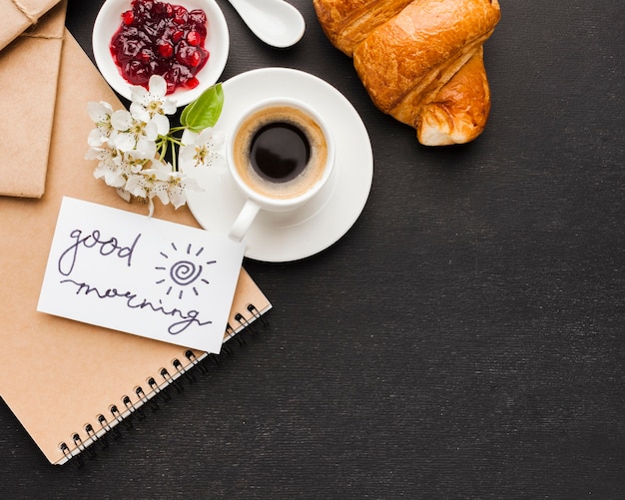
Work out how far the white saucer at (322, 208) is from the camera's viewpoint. 0.527 m
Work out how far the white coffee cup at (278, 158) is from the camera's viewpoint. 0.523 m
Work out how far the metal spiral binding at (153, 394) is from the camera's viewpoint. 0.536 m
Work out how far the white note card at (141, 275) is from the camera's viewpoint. 0.530 m
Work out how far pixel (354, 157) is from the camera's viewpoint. 0.530 m
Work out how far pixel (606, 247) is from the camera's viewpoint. 0.563 m
